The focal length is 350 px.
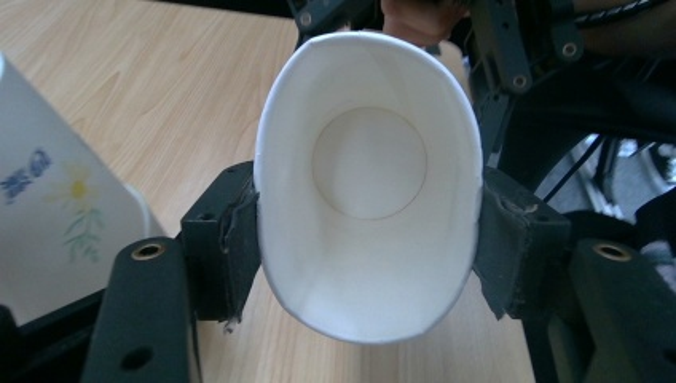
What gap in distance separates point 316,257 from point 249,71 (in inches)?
13.02

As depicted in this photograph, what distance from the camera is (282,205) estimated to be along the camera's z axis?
10.3 centimetres

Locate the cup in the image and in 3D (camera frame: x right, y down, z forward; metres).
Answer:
(367, 160), at (0.012, -0.011, 0.130)

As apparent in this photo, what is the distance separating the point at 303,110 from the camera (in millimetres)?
104

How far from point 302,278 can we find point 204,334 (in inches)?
6.00

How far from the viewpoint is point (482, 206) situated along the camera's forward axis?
0.296ft

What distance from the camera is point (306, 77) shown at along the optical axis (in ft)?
0.312

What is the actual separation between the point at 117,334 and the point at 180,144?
0.291 m

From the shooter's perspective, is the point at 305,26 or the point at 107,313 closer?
the point at 107,313

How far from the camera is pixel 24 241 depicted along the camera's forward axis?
0.324 ft

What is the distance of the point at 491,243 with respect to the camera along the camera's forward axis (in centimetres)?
8.6

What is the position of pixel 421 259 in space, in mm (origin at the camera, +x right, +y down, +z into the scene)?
(26, 21, 106)

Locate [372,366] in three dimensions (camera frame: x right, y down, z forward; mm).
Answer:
(23, 111, 217)

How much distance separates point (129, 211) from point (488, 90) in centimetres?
15.8

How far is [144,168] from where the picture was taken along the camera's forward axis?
0.959 feet

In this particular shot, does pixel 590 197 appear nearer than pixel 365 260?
No

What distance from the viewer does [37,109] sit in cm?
10.1

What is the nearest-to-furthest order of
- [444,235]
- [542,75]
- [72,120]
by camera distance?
[444,235] → [542,75] → [72,120]
